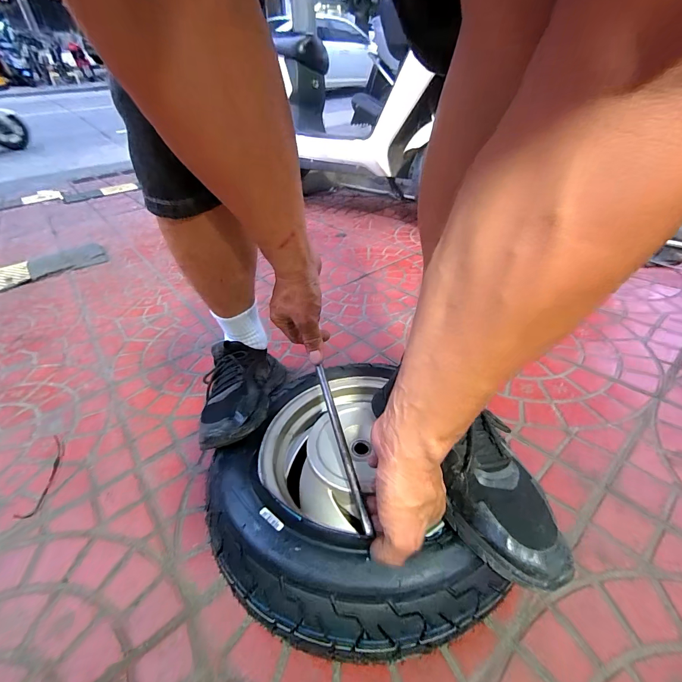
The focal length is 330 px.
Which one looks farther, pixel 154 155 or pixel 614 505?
pixel 614 505

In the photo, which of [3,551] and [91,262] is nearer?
[3,551]

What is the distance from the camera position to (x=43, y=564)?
1.433ft

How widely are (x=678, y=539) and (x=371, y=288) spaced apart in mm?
789

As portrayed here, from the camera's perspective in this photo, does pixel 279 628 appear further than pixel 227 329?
No

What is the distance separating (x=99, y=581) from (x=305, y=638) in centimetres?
30.1

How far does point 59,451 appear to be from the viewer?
0.59m

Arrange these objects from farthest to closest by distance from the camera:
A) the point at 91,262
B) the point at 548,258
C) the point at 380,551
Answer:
the point at 91,262
the point at 380,551
the point at 548,258

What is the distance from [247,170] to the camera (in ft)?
0.88

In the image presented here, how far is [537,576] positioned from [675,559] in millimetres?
249

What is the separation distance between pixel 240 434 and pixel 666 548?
1.790 feet

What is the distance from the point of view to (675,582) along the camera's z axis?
0.37 m

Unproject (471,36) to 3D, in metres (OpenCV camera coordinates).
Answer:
(0.078, -0.182, 0.199)

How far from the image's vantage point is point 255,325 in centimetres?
58.2

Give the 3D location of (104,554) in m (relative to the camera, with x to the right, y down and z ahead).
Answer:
(-0.317, 0.287, 0.445)

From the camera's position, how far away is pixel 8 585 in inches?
16.68

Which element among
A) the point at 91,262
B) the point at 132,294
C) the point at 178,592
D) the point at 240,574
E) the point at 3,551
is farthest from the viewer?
the point at 91,262

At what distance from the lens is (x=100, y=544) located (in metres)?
0.46

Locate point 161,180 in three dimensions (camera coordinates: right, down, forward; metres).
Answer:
(-0.168, -0.150, 0.311)

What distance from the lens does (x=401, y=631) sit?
290mm

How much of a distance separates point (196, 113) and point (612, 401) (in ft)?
2.40

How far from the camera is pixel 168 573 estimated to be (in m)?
0.42

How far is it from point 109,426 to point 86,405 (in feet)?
0.34
